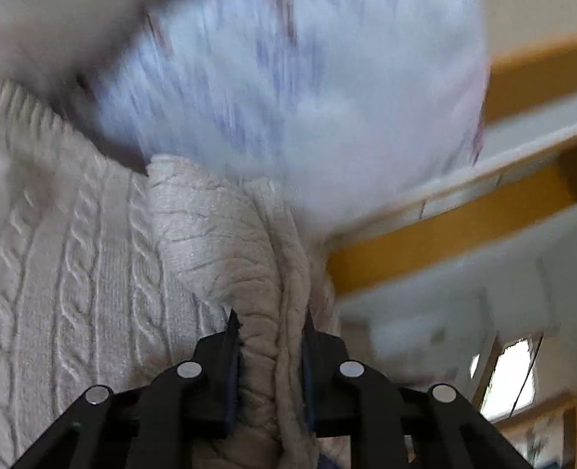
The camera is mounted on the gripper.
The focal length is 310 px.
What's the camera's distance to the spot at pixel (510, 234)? 52.1 inches
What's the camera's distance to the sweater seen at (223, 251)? 4.8 inches
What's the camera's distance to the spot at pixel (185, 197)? 5.4 inches
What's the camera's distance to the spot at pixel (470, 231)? 55.5 inches
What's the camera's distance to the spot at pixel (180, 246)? 5.0 inches
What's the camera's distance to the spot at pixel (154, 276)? 4.8 inches
